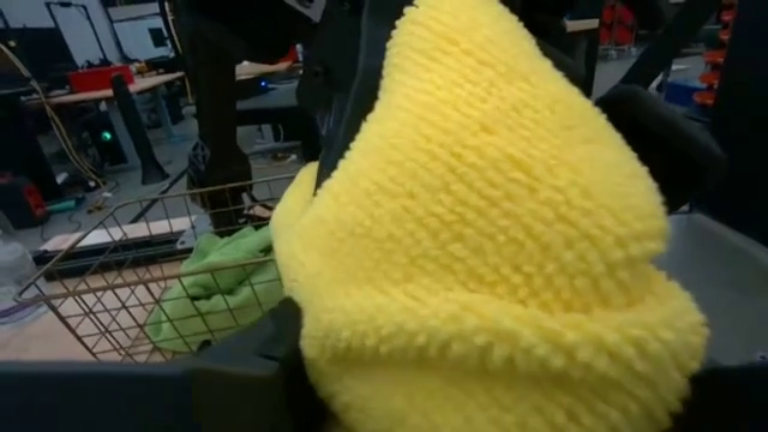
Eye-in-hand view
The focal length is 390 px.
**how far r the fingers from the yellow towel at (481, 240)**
0.050 m

